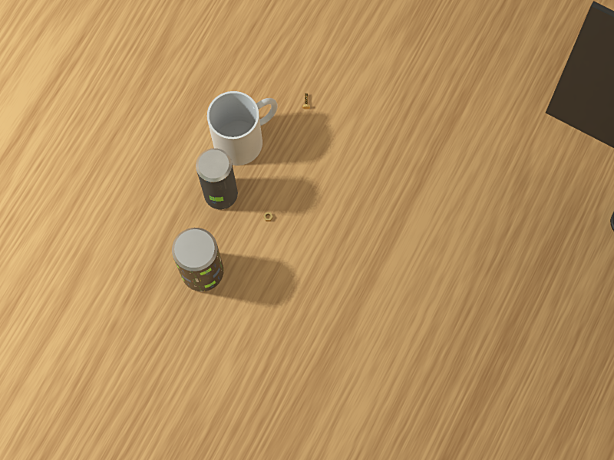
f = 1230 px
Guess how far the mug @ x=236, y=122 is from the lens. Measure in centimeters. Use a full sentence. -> Relative to the camera, the mug @ x=236, y=122 sits at a depth of 195cm.
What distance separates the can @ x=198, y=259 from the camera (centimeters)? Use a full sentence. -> Measured from the camera, the can @ x=198, y=259 is 176cm away.
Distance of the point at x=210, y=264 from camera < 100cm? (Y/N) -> N
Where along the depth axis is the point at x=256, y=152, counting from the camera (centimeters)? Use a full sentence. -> The z-distance from the camera to the point at x=256, y=152 is 193cm.
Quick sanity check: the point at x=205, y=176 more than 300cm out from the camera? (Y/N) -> N
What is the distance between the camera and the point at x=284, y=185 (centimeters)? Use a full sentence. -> The distance between the lens and the point at x=284, y=185 is 192cm.
